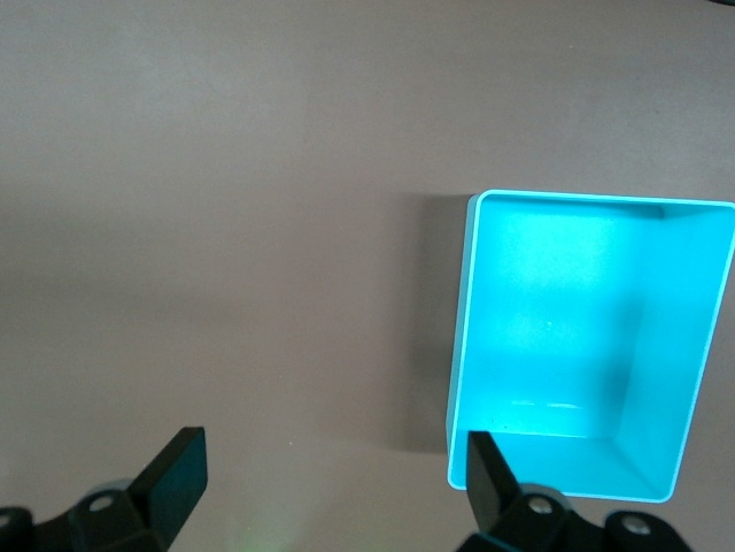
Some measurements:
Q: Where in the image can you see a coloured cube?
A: coloured cube not found
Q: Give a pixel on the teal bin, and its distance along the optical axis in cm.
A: 458,345, 46.6 cm
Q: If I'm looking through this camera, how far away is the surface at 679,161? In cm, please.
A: approx. 48.3 cm
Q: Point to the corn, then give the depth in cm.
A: not visible
